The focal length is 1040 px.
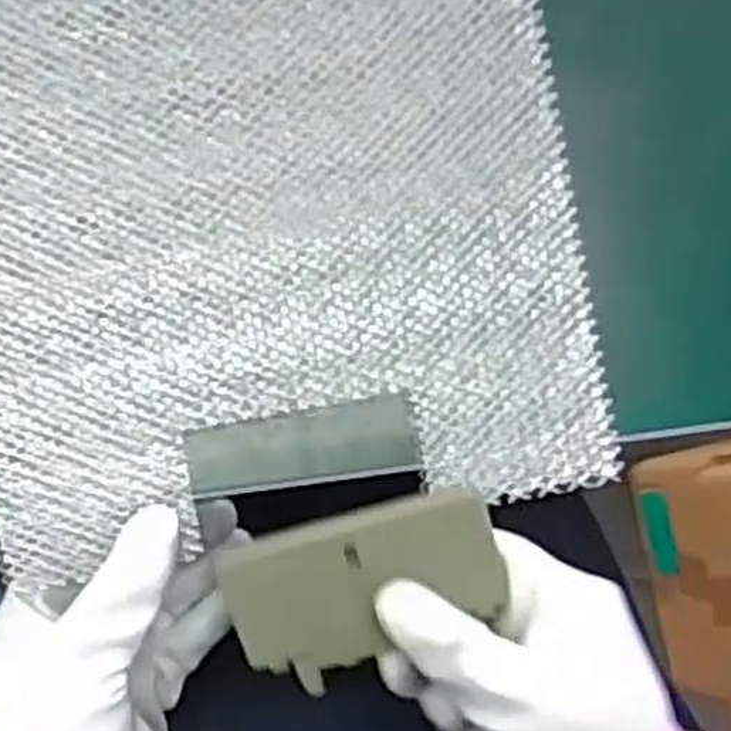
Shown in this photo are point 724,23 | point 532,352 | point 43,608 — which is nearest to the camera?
point 43,608

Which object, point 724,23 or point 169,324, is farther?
point 724,23

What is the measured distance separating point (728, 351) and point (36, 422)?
0.280m

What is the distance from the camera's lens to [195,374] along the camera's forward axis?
0.332 metres

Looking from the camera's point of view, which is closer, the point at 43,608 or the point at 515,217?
the point at 43,608

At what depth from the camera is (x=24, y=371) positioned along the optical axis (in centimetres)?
32.0

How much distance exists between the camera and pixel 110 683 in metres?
0.292

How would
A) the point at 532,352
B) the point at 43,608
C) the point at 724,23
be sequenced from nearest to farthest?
the point at 43,608 → the point at 532,352 → the point at 724,23

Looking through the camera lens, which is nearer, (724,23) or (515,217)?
(515,217)

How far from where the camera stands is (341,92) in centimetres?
35.6

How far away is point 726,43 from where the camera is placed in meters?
0.418

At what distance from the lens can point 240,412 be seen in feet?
1.093

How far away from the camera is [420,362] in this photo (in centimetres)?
34.7

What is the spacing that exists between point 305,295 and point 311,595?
0.096 m

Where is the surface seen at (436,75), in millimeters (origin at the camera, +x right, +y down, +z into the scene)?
(21, -90, 361)

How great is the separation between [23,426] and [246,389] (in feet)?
0.233

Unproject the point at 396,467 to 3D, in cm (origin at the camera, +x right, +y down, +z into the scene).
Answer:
(1.0, 3.4, 34.2)

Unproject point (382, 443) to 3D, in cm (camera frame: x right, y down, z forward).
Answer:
(0.5, 2.6, 34.2)

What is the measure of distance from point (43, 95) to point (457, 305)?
0.481 ft

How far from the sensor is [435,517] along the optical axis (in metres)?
0.318

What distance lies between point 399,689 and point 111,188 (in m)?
0.184

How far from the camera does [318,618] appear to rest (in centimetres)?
32.4

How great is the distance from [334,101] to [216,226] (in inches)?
2.21
